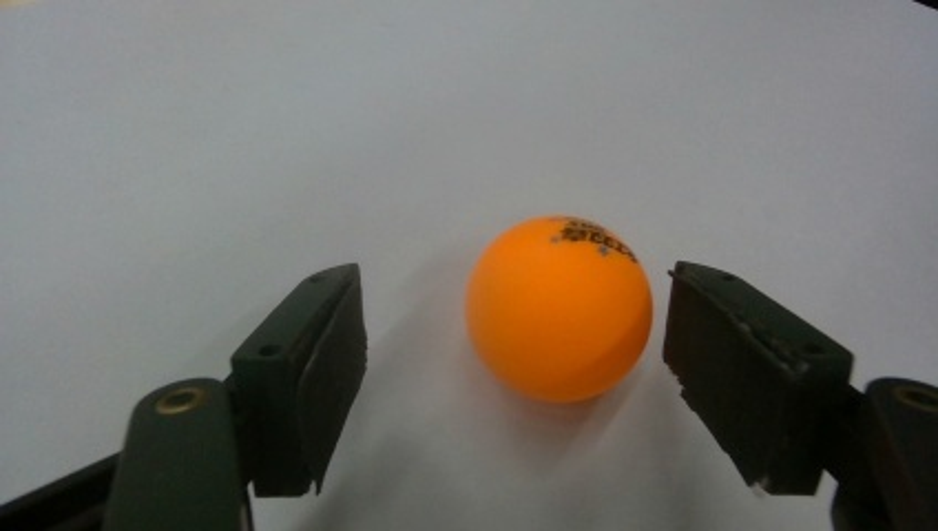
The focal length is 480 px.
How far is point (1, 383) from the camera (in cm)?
10.6
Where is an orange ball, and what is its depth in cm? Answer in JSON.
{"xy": [558, 293], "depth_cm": 8.9}
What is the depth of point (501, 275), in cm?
9.4
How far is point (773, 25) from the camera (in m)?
0.229
